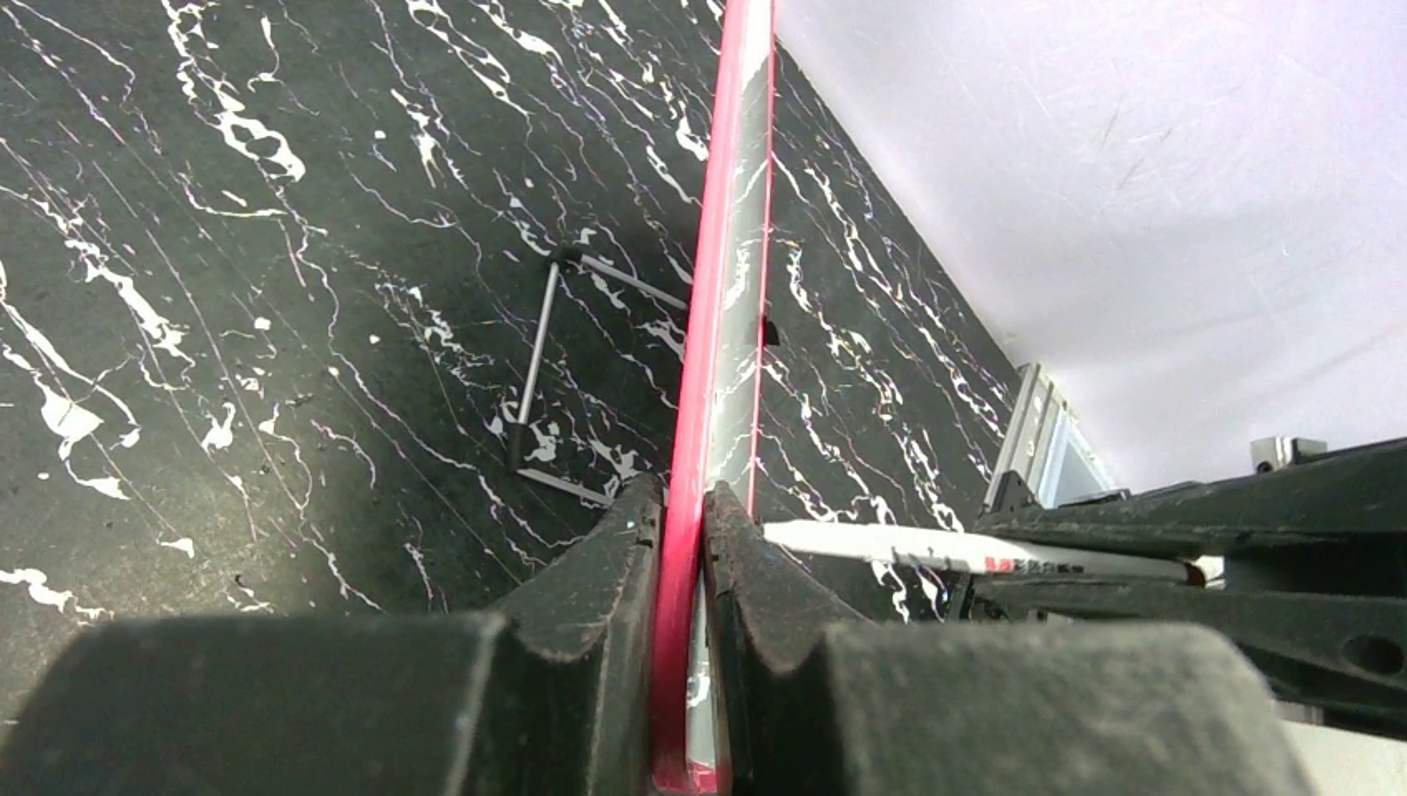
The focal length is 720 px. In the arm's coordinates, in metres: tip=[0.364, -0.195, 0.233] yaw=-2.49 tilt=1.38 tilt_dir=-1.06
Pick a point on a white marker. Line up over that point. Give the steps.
White marker: pixel (949, 551)
Spot straight below the gripper: (365, 623)
Gap right in the image ≈ 0.084 m
Gap up in the image ≈ -0.001 m
Image right, in the arm's axes = (cos(yaw), sin(yaw)) = (cos(-2.49), sin(-2.49)) = (-0.795, -0.606)
Image up, in the arm's axes = (-sin(yaw), cos(yaw)) = (0.606, -0.795)
Move = gap right × image right + gap up × image up = 0.084 × (-0.795, -0.606) + (-0.001) × (0.606, -0.795) = (-0.067, -0.050) m
Goal = tip + move = (0.364, -0.195) + (-0.067, -0.050) = (0.297, -0.245) m
Length of the move = √((-0.067)² + (-0.050)²) = 0.084 m
Lined up already (within 0.02 m)? 0.084 ≥ 0.02, so no
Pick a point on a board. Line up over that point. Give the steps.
Board: pixel (720, 388)
Spot straight below the gripper: (365, 623)
Gap right in the image ≈ -0.003 m
Gap up in the image ≈ 0.016 m
Image right, in the arm's axes = (cos(yaw), sin(yaw)) = (cos(-2.49), sin(-2.49)) = (-0.795, -0.606)
Image up, in the arm's axes = (-sin(yaw), cos(yaw)) = (0.606, -0.795)
Move = gap right × image right + gap up × image up = -0.003 × (-0.795, -0.606) + 0.016 × (0.606, -0.795) = (0.012, -0.011) m
Goal = tip + move = (0.364, -0.195) + (0.012, -0.011) = (0.376, -0.206) m
Length of the move = √(0.012² + (-0.011)²) = 0.016 m
Lined up already (within 0.02 m)? 0.016 < 0.02, so yes
